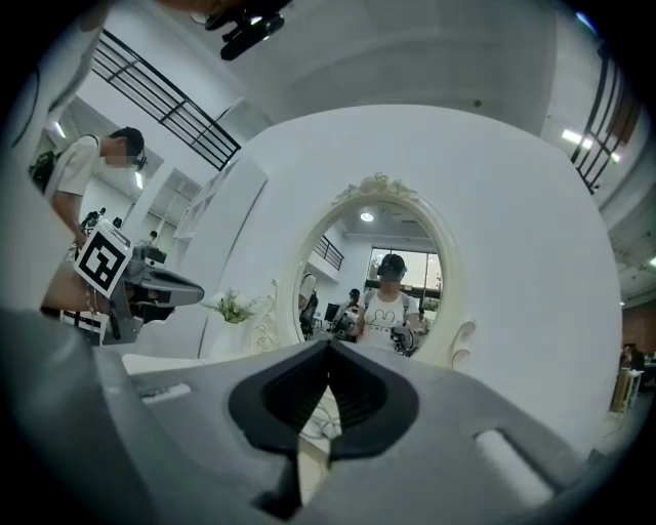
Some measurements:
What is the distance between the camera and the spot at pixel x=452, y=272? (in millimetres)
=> 315 mm.
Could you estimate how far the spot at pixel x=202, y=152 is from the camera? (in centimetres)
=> 214.6 cm.
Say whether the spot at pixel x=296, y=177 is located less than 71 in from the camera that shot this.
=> Yep.
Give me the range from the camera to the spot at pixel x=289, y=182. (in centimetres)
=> 86.2 cm.
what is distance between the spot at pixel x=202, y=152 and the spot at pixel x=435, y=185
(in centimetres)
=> 386.4 cm.
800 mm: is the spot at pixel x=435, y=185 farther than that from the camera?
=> Nope.
